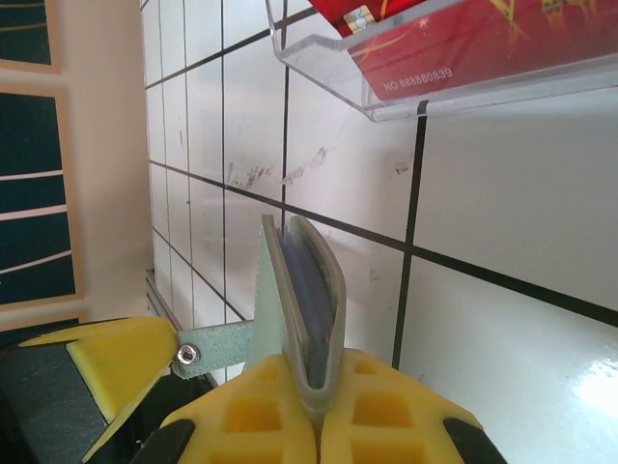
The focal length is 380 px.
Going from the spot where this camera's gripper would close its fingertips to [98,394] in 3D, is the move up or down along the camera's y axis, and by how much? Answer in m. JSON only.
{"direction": "down", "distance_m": 0.027}

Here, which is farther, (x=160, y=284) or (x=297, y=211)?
(x=160, y=284)

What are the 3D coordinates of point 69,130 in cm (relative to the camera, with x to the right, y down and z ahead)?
(-35.1, -15.4, 55.3)

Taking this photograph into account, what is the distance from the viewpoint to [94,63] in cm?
54.8

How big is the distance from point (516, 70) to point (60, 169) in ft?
2.06

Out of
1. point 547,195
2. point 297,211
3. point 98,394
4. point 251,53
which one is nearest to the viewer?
point 547,195

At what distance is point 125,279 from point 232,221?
43.3cm

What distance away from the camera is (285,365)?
8.4cm

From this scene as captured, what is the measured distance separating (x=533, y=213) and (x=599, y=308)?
0.03 m

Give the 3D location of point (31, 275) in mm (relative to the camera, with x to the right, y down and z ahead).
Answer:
(-421, 61, 573)

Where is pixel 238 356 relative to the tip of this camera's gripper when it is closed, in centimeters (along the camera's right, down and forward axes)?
(-3.4, 2.0, 7.9)

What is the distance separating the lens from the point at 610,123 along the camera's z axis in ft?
0.29

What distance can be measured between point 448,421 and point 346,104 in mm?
141

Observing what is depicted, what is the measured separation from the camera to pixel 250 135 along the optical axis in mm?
257

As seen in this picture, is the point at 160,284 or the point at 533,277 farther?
the point at 160,284

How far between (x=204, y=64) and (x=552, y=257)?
0.31 meters

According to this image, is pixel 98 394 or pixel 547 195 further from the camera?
pixel 98 394

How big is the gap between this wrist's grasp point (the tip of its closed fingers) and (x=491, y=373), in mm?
64

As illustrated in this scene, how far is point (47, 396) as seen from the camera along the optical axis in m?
0.14

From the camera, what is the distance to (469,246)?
12.4 centimetres

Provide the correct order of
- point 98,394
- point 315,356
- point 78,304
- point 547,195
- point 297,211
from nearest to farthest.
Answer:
1. point 315,356
2. point 547,195
3. point 98,394
4. point 297,211
5. point 78,304

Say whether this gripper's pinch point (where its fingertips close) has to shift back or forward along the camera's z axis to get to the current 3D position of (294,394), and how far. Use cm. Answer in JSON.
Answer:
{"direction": "back", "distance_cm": 2.2}

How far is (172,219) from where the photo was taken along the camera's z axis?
47.1 cm

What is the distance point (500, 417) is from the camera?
0.12 m

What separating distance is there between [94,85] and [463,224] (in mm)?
604

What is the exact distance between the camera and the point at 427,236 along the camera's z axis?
0.455 feet

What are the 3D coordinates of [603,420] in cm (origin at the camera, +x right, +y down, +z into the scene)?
(7.5, 4.7, 9.6)
